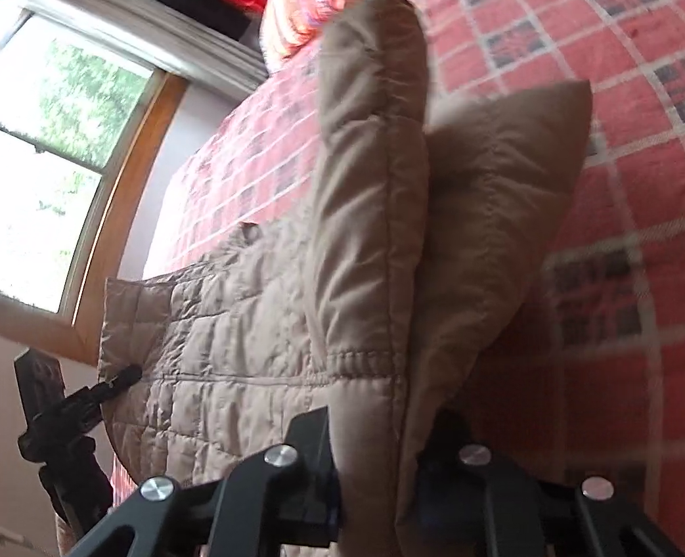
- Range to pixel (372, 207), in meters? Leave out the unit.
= 0.090
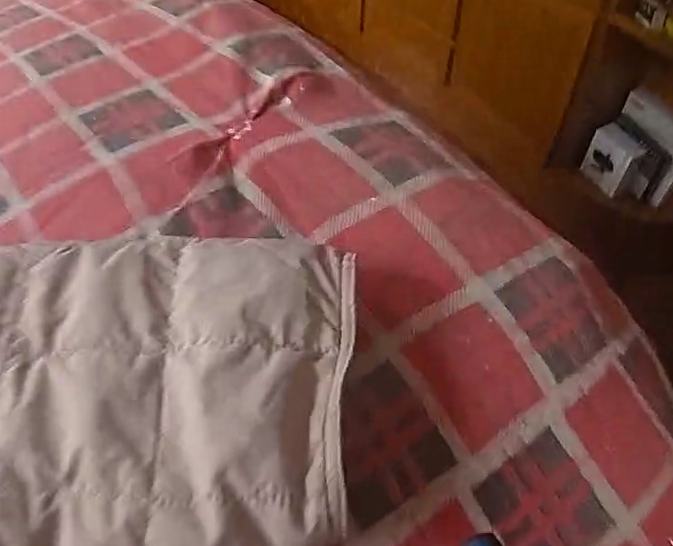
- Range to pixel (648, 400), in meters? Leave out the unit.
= 0.211
